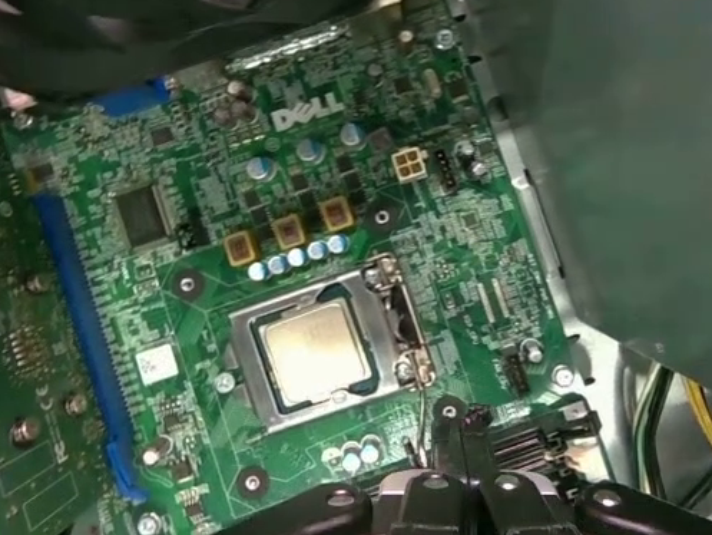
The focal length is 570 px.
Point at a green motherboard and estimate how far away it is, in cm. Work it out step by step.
Pixel: (305, 250)
Endpoints: (103, 333), (518, 200)
Apparent size = √((518 - 103)² + (333 - 200)²) = 436 px
Real size ≈ 15.9 cm
Depth = focal length × real size / apparent size = 570 × 15.9 / 436 = 20.8 cm
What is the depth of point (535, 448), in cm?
20.0
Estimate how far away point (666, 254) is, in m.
0.12
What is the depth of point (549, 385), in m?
0.21
